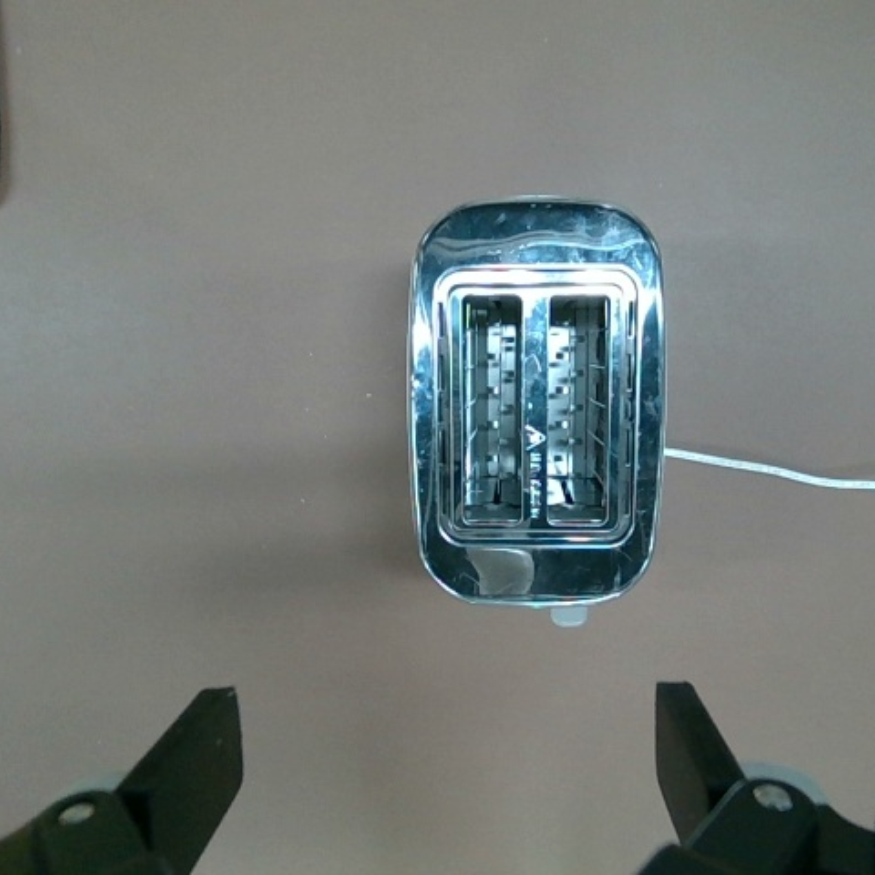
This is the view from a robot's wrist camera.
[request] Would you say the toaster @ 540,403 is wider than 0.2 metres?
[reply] no
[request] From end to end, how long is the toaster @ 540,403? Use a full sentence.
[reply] The true length of the toaster @ 540,403, not its pixel size, is 24.3 centimetres.
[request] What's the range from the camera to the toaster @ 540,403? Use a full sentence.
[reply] The toaster @ 540,403 appears at a camera distance of 42.6 centimetres.
